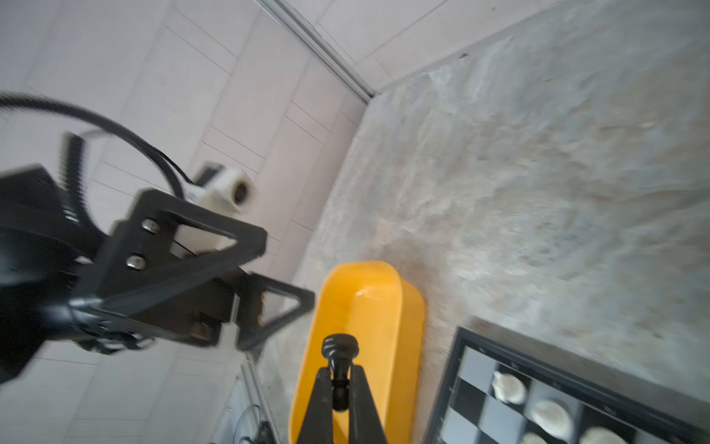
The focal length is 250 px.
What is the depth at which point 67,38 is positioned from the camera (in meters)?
0.43

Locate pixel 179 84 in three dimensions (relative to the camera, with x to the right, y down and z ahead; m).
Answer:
(-0.333, -0.297, 0.509)

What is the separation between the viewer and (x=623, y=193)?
204mm

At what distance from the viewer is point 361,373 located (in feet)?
0.29

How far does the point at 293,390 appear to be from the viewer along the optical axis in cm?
48.5

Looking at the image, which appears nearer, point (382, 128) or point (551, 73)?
point (551, 73)

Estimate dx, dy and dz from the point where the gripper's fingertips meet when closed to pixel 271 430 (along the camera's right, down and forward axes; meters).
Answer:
(-0.136, 0.299, 0.393)

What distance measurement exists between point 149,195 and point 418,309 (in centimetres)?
26.3

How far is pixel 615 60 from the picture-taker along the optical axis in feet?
0.79

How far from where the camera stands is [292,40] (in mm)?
596

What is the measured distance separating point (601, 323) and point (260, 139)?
0.64m

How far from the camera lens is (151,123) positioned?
0.50 m

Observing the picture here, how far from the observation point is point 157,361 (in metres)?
0.57

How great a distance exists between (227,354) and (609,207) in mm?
748

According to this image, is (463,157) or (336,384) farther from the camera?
(463,157)

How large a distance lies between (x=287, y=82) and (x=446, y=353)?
0.63 meters

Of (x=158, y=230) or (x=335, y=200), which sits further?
(x=335, y=200)

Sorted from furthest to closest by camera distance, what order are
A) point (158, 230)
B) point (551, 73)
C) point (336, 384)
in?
point (551, 73), point (158, 230), point (336, 384)

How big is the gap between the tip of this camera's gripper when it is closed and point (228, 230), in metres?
0.09

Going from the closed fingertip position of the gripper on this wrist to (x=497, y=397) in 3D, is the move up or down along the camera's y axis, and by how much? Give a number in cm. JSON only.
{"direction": "down", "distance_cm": 7.3}

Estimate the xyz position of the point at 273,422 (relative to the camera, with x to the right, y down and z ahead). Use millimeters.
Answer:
(-137, 342, 498)

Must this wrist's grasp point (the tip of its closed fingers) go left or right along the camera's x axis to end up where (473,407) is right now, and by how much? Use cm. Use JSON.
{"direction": "right", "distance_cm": 11.7}

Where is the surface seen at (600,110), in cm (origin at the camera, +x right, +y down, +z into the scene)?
(24.4, -11.4, 23.6)

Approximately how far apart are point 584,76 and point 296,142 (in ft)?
1.78

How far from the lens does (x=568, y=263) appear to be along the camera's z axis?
216mm

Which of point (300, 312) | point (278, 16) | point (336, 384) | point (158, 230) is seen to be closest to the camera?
point (336, 384)

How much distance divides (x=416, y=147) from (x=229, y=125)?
0.42m
